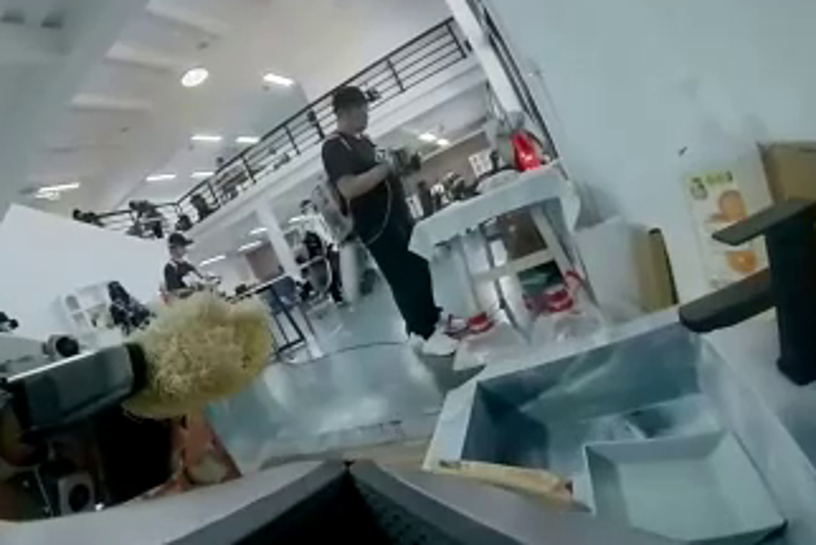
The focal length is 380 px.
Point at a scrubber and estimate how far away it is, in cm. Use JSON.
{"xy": [196, 348], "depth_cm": 16.3}
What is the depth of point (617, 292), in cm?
115.9
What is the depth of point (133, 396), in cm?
17.1
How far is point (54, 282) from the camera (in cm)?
415.4
